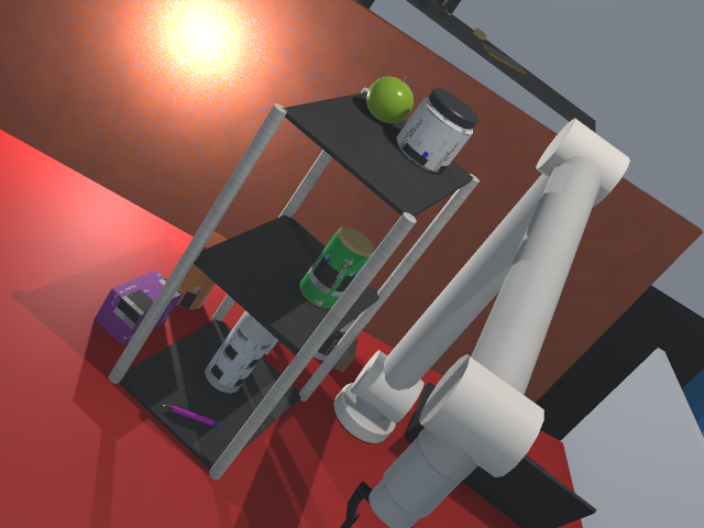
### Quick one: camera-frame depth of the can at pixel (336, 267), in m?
1.3 m.

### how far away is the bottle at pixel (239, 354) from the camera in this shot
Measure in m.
1.4 m.

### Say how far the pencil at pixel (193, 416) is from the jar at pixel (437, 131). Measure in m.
0.6 m.

